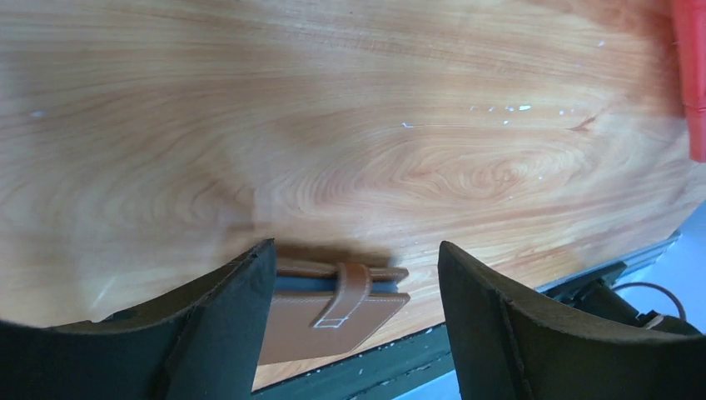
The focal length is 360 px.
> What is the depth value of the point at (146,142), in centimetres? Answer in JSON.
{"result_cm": 11}
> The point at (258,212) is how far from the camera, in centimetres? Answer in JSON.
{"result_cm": 15}
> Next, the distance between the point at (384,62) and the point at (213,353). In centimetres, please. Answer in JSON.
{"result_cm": 11}
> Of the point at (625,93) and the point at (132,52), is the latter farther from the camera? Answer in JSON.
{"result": false}
